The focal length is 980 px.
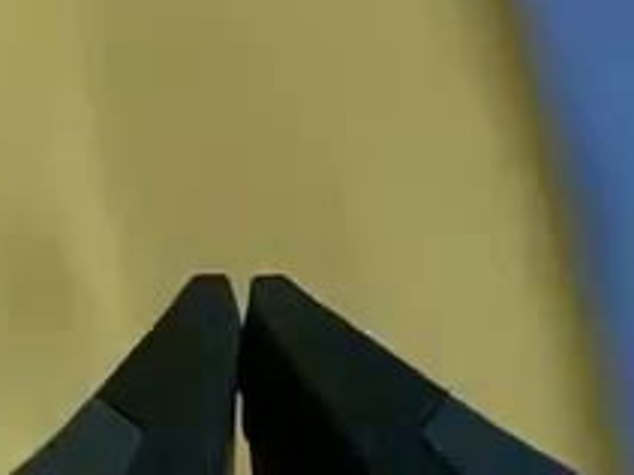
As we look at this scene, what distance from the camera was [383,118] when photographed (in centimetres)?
12.6

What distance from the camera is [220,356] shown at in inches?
3.26

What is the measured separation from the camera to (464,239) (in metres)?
0.13

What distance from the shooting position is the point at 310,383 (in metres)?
0.08

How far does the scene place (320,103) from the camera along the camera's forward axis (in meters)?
0.12

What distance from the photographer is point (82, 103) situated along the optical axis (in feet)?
0.40

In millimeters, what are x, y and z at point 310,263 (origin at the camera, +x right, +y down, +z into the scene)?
(-1, 3, 127)

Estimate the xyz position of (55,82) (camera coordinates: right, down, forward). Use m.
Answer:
(-0.034, -0.020, 0.123)

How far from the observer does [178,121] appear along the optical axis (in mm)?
124

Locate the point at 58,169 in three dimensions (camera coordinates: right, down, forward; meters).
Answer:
(-0.034, -0.009, 0.124)

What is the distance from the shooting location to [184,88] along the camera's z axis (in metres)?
0.12

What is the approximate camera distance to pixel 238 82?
12.4 centimetres

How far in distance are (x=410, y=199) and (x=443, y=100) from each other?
0.044 feet
